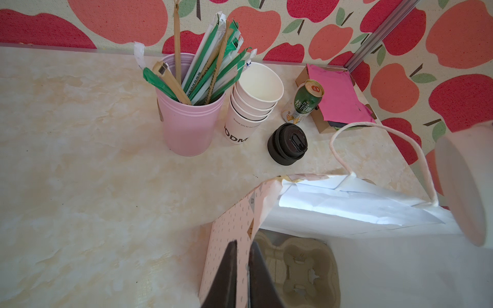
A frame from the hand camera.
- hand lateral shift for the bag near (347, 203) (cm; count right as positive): 9.9
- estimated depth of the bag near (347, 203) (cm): 16.1
